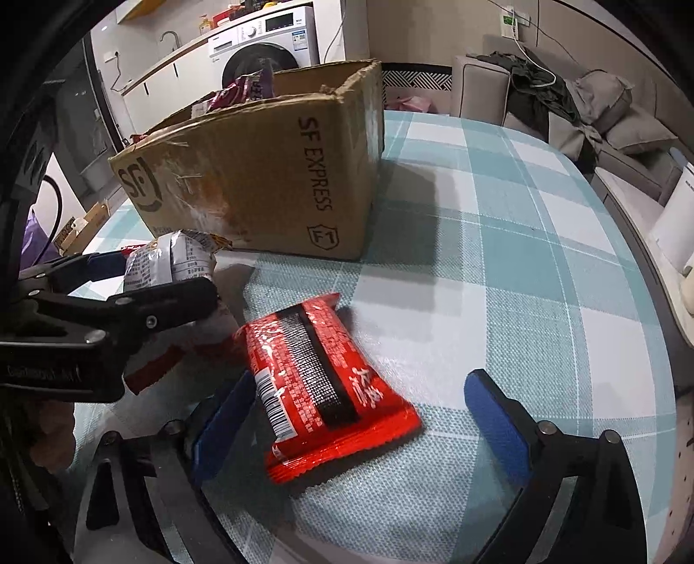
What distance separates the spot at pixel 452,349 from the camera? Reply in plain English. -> Approximately 12.8 cm.
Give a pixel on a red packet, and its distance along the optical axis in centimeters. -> 321,386, 9.8 cm
